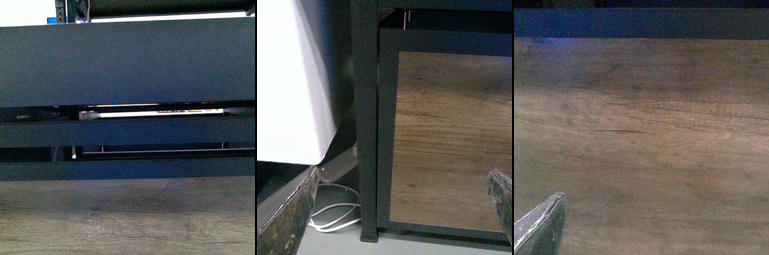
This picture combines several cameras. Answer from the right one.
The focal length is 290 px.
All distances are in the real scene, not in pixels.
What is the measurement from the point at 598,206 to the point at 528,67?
22.2 centimetres

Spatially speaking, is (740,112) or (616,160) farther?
(616,160)

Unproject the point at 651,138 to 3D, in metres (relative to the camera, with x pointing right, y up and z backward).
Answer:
(0.013, -0.014, -0.370)

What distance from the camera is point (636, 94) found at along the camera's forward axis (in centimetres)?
34.6

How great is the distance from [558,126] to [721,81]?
0.700 feet

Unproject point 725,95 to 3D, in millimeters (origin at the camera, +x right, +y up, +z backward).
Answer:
(96, 36, -326)

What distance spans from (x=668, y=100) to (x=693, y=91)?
0.105ft

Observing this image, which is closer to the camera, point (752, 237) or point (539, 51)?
point (539, 51)

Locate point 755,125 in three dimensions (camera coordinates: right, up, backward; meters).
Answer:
(0.136, 0.003, -0.336)

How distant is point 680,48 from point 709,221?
10.45 inches

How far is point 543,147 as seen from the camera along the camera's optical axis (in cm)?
40.5

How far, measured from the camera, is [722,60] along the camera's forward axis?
30.9cm

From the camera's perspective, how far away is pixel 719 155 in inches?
14.36

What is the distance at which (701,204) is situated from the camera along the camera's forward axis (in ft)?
1.35

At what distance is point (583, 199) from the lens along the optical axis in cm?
44.1

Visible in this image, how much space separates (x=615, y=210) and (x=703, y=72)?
251 millimetres

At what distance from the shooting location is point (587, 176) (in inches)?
16.41

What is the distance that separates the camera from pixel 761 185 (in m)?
0.38

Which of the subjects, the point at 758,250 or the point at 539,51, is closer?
the point at 539,51

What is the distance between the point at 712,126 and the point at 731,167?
67 millimetres

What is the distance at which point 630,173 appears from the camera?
0.40 meters
